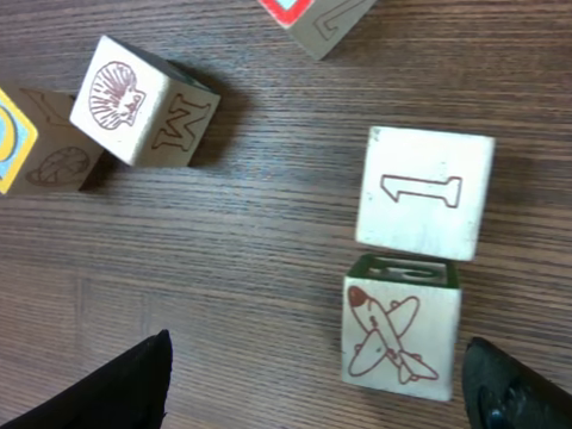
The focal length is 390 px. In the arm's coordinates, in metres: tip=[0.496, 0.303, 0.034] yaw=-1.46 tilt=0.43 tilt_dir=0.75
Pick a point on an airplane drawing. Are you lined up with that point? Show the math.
Airplane drawing: pixel (387, 329)
Going straight down, the gripper lands at: (348, 304)
Error right in the picture ≈ 0.017 m
Error up in the picture ≈ 0.004 m
Picture right, in the arm's axes = (cos(yaw), sin(yaw)) = (cos(-1.46), sin(-1.46)) = (0.111, -0.994)
Picture up, in the arm's axes = (-sin(yaw), cos(yaw)) = (0.994, 0.111)
Move = error right × picture right + error up × picture up = 0.017 × (0.111, -0.994) + 0.004 × (0.994, 0.111) = (0.006, -0.016) m
Goal = tip + move = (0.496, 0.303) + (0.006, -0.016) = (0.502, 0.287) m
Distance to move = √(0.006² + (-0.016)²) = 0.017 m
Lined up (within 0.02 m)? 0.017 < 0.02, so yes
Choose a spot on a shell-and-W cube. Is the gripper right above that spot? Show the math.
Shell-and-W cube: pixel (143, 101)
Going straight down, the gripper lands at: (348, 304)
Error right in the picture ≈ -0.056 m
Error up in the picture ≈ 0.066 m
Picture right, in the arm's axes = (cos(yaw), sin(yaw)) = (cos(-1.46), sin(-1.46)) = (0.111, -0.994)
Picture up, in the arm's axes = (-sin(yaw), cos(yaw)) = (0.994, 0.111)
Move = error right × picture right + error up × picture up = -0.056 × (0.111, -0.994) + 0.066 × (0.994, 0.111) = (0.059, 0.063) m
Goal = tip + move = (0.496, 0.303) + (0.059, 0.063) = (0.555, 0.366) m
Distance to move = √(0.059² + 0.063²) = 0.086 m
Lined up (within 0.02 m)? 0.086 ≥ 0.02, so no
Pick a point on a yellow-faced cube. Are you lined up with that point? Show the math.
Yellow-faced cube: pixel (5, 136)
Going straight down, the gripper lands at: (348, 304)
Error right in the picture ≈ -0.113 m
Error up in the picture ≈ 0.057 m
Picture right, in the arm's axes = (cos(yaw), sin(yaw)) = (cos(-1.46), sin(-1.46)) = (0.111, -0.994)
Picture up, in the arm's axes = (-sin(yaw), cos(yaw)) = (0.994, 0.111)
Move = error right × picture right + error up × picture up = -0.113 × (0.111, -0.994) + 0.057 × (0.994, 0.111) = (0.044, 0.119) m
Goal = tip + move = (0.496, 0.303) + (0.044, 0.119) = (0.540, 0.422) m
Distance to move = √(0.044² + 0.119²) = 0.127 m
Lined up (within 0.02 m)? 0.127 ≥ 0.02, so no
